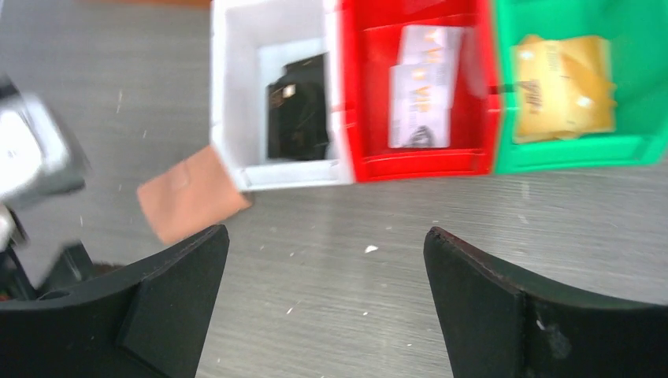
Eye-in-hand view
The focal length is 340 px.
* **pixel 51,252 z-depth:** 43 cm
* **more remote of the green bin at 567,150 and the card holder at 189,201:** The card holder
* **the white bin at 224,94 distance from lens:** 31 cm
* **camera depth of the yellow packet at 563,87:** 30 cm
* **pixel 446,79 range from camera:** 33 cm
